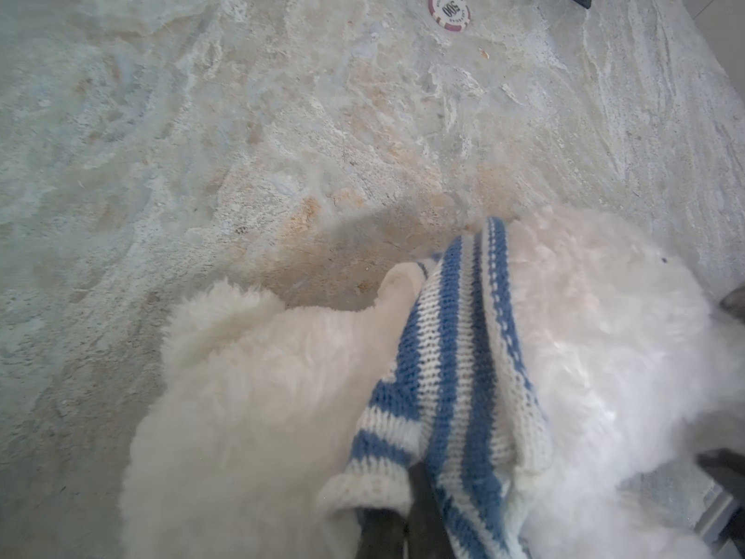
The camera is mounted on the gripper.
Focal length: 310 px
The blue-and-white striped knitted shirt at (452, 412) within 1.2 cm of the fingers' ends? Answer yes or no. Answer: No
